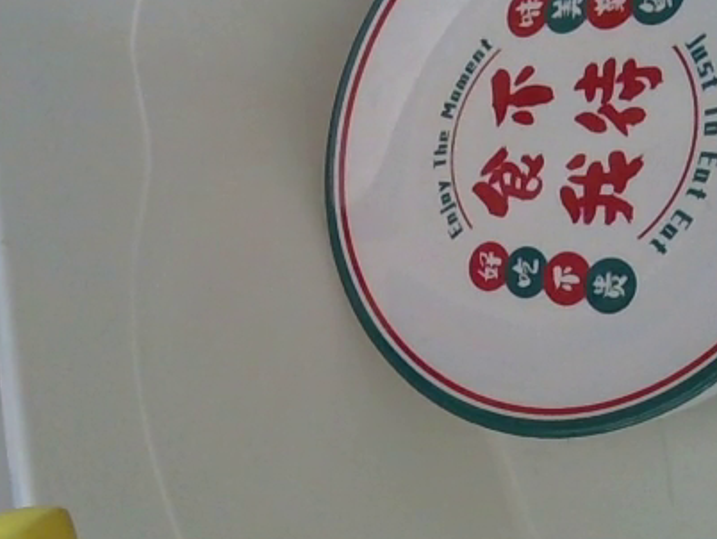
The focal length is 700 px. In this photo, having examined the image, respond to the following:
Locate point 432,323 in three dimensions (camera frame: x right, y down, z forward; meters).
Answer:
(0.026, 0.019, 0.245)

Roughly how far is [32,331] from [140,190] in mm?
59

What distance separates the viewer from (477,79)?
245 mm

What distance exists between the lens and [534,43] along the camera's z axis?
229 mm

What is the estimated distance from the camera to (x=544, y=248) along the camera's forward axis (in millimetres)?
221

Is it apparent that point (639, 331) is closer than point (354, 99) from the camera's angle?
Yes

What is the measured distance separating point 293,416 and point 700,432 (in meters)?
0.136

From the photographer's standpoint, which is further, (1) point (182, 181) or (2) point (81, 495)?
(1) point (182, 181)

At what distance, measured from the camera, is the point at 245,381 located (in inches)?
8.65

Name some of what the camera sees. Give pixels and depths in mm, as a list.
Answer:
- stacked plates (594, 134): 212 mm

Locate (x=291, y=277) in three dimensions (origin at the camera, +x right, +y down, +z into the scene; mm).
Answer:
(-23, 3, 251)

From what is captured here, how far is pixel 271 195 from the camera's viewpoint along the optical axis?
262 mm

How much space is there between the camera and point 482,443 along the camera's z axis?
0.279 metres

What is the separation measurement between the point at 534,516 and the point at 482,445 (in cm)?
3.4

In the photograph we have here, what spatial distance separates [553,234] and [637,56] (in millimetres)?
58

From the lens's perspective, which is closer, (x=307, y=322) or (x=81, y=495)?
(x=81, y=495)

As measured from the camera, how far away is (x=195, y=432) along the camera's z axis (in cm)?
20.1

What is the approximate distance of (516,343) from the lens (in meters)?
0.224
